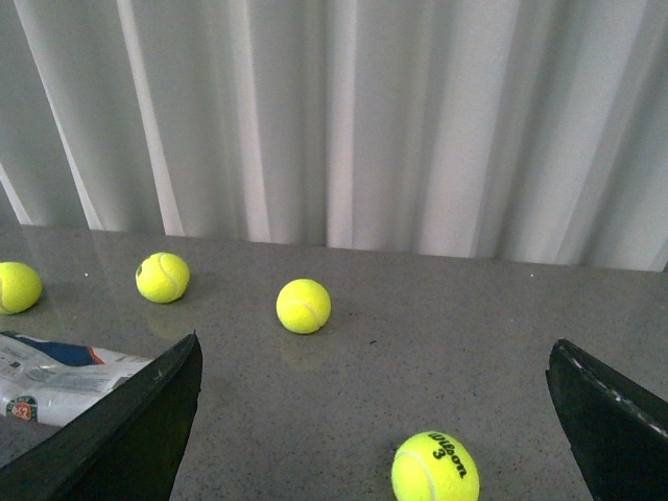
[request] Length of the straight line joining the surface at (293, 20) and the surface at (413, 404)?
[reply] about 50.7 cm
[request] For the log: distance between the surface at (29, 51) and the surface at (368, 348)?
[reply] about 64.3 cm
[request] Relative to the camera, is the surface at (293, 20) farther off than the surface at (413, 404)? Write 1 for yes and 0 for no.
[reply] 1
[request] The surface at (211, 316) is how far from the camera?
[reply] about 54.7 cm
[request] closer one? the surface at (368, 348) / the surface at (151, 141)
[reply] the surface at (368, 348)
